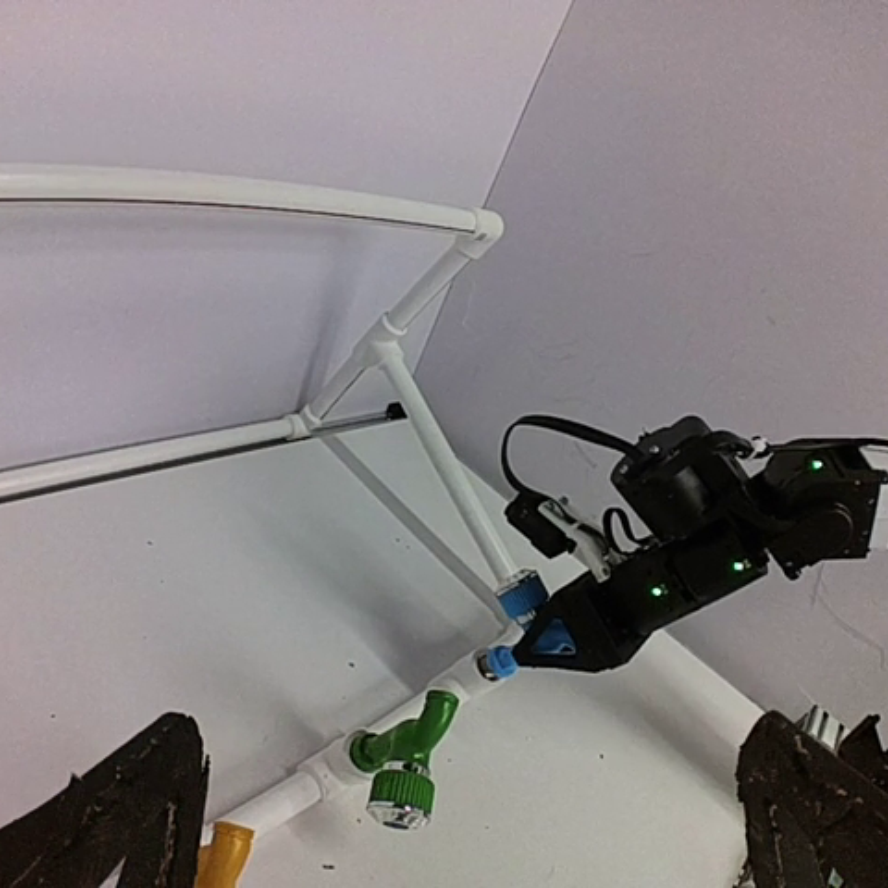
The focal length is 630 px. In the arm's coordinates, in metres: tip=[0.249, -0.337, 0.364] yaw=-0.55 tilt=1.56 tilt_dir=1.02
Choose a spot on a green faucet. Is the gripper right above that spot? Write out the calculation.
Green faucet: pixel (396, 753)
Spot straight below the gripper: below the image
Error right in the image ≈ 0.048 m
Error up in the image ≈ 0.164 m
Image right, in the arm's axes = (cos(yaw), sin(yaw)) = (cos(-0.55), sin(-0.55)) = (0.853, -0.523)
Image up, in the arm's axes = (-sin(yaw), cos(yaw)) = (0.523, 0.853)
Move = error right × image right + error up × image up = 0.048 × (0.853, -0.523) + 0.164 × (0.523, 0.853) = (0.127, 0.115) m
New position = tip + move = (0.249, -0.337) + (0.127, 0.115) = (0.376, -0.222) m
Length of the move = √(0.127² + 0.115²) = 0.171 m
Lined up (within 0.02 m)? 0.171 ≥ 0.02, so no
